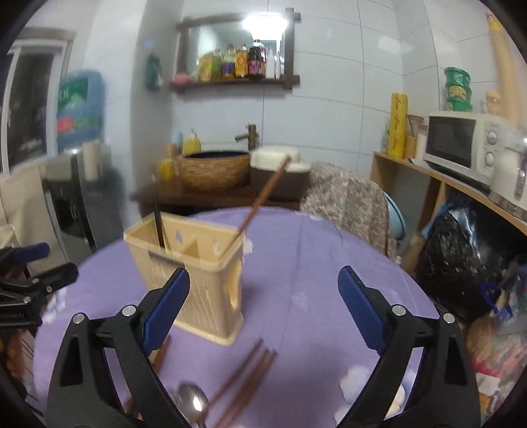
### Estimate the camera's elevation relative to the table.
~27cm

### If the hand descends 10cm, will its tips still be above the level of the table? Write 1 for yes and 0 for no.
1

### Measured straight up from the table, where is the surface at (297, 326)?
~0cm

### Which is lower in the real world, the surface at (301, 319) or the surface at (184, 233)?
the surface at (301, 319)

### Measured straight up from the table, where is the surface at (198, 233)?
~14cm

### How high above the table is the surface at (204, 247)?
~12cm

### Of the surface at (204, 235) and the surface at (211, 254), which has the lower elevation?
the surface at (211, 254)

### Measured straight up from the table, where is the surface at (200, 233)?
~14cm

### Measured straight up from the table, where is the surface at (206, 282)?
~13cm

